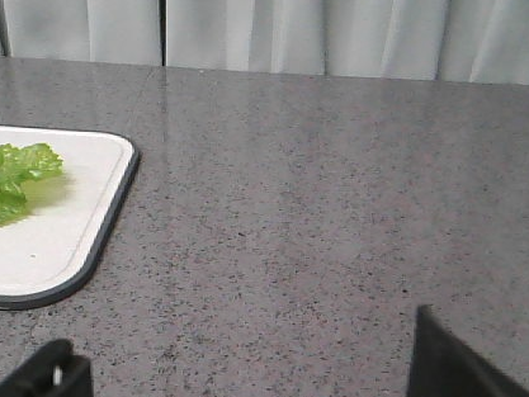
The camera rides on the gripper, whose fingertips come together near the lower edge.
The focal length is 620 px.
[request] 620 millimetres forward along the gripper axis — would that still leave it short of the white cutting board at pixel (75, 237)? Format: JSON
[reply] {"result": false}
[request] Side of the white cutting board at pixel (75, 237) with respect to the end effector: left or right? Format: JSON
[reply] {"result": "left"}
